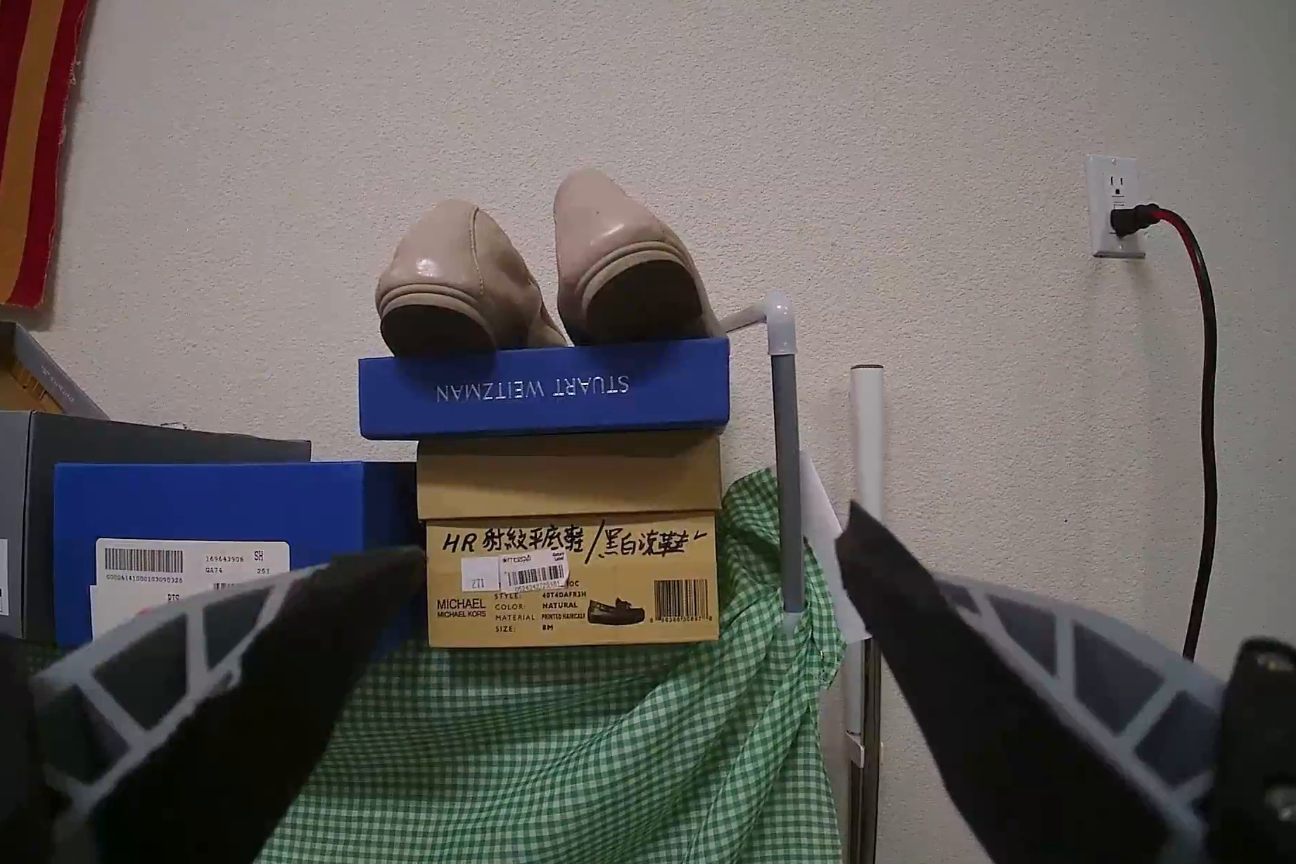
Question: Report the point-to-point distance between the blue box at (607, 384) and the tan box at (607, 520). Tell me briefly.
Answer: approx 7.2cm

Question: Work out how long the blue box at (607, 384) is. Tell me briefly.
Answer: Roughly 16.6cm at its longest.

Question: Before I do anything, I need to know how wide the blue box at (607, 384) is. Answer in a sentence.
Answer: That'd be about 3.7cm.

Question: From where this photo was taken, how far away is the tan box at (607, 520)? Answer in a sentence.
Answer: I'd estimate 32.4cm.

